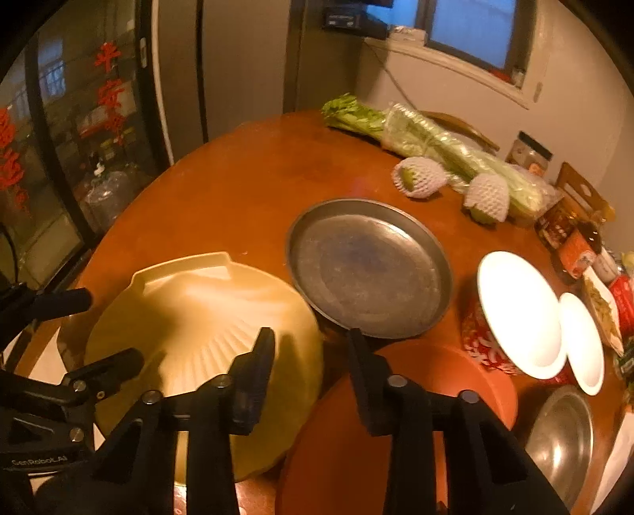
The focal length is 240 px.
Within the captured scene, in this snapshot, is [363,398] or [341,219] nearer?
[363,398]

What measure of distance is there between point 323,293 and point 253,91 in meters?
0.89

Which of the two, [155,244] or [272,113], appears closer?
[155,244]

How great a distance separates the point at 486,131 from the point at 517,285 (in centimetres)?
125.2

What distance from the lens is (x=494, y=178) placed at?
0.23 m

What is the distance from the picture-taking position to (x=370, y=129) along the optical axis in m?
0.34

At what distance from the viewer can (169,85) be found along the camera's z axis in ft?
2.79

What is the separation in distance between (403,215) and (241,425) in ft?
0.70

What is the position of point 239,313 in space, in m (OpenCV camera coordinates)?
(-0.047, 0.028, 0.153)

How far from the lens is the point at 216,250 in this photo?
196 mm

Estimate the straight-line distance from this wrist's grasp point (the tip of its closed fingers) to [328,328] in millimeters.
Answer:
35

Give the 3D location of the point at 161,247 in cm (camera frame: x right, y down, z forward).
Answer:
(-13.7, -2.2, 19.2)

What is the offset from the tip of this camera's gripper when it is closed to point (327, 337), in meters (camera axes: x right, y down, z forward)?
(0.008, 0.008, 0.030)

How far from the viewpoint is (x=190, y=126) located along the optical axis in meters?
1.00

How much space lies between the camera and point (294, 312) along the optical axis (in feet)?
0.47

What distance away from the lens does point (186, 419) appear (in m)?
0.06

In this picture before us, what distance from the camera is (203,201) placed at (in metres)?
0.23

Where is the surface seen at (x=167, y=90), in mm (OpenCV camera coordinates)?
(-796, -987, 882)

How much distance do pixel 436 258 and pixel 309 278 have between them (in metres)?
0.12

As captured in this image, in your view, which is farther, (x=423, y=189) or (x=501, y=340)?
(x=423, y=189)

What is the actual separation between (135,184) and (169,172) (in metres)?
1.50

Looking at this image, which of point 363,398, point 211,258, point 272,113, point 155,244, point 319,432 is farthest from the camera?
point 272,113

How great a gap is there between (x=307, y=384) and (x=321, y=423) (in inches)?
0.87

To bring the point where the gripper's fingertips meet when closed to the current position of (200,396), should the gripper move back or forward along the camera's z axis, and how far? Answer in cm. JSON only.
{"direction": "back", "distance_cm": 6.4}

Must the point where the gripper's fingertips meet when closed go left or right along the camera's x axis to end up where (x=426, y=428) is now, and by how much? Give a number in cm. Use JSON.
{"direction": "right", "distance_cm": 3.0}

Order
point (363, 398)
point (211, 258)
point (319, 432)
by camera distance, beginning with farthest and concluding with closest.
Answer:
point (211, 258)
point (319, 432)
point (363, 398)

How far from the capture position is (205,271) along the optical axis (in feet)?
0.52
